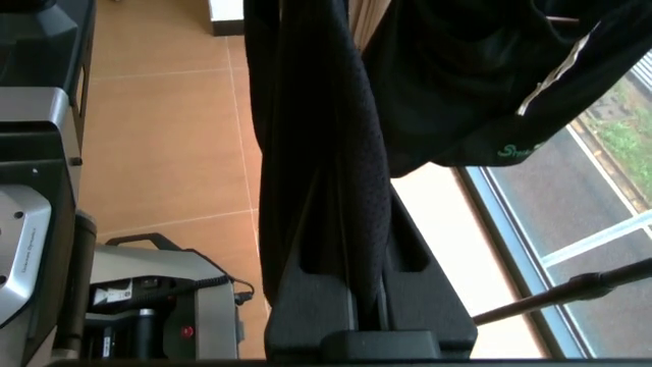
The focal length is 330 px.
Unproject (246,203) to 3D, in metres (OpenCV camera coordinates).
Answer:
(-0.309, 0.070, 1.351)

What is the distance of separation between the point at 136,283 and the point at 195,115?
87.0cm

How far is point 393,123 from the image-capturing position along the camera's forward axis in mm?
682

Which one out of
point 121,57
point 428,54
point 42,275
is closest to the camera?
point 42,275

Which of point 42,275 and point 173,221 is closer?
point 42,275

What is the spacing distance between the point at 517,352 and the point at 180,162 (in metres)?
1.522

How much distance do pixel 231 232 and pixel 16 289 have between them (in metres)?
0.996

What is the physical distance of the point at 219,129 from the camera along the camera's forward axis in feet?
4.991

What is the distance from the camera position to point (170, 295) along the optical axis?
0.916 metres

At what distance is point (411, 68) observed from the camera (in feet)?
1.968

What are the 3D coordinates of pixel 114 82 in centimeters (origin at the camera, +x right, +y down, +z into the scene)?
(-101.3, -51.4, 159.6)

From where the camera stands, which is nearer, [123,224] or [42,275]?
[42,275]

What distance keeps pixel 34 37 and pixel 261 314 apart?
3.247ft

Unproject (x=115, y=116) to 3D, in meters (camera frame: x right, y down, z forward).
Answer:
(-0.942, -0.321, 1.493)

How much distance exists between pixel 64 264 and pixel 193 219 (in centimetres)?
96.5

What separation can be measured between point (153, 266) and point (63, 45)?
0.687 metres

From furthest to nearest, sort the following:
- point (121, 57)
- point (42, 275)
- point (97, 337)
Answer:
1. point (121, 57)
2. point (97, 337)
3. point (42, 275)

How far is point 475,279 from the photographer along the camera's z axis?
130.9cm

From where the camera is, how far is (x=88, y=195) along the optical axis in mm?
1291

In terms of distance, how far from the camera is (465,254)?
135.8 cm

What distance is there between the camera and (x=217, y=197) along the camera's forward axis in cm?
135.0

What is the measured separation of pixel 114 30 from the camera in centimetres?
178.2
